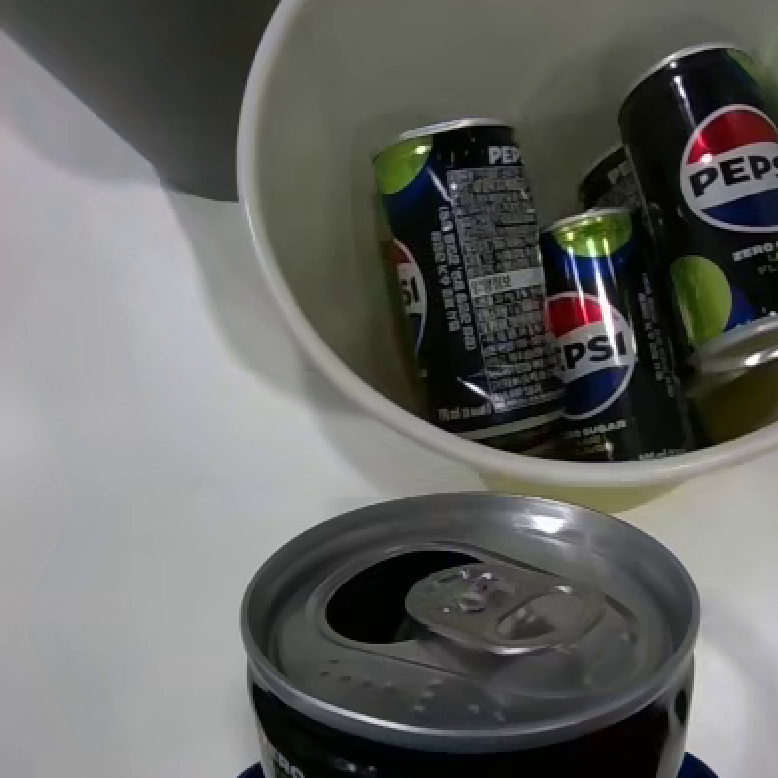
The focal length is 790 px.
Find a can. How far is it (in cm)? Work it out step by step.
Pixel: (719, 188)
Opposite edges: (676, 52), (774, 360)
Span in the image = sqrt((774 - 676)**2 + (360 - 52)**2) = 323 px
Actual span ~ 11.2 cm
Depth = focal length * actual span / span in the image = 790 * 11.2 / 323 = 27.4 cm
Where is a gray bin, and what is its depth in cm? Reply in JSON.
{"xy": [160, 2], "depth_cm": 31.9}
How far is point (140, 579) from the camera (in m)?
0.443
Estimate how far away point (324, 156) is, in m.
0.266
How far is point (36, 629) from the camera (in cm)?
44.4
